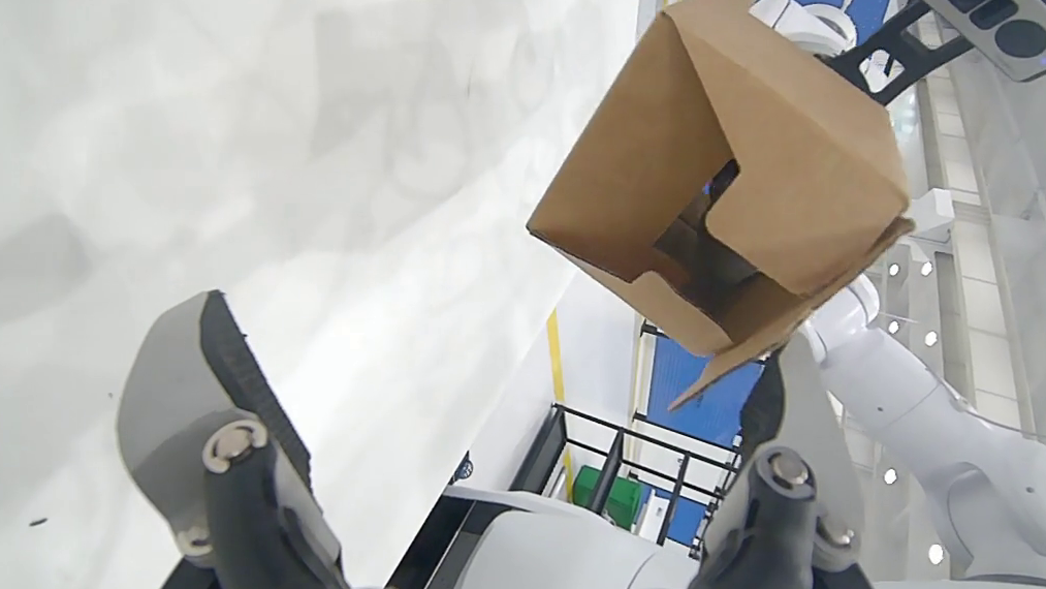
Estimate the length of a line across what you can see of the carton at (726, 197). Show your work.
Physical size ≈ 8.6 cm
Endpoints: (618, 76), (821, 304)
Size in pixels = √((821 − 618)² + (304 − 76)²) = 305 px
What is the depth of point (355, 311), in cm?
26.0
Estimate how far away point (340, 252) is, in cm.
23.6
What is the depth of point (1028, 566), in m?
0.398
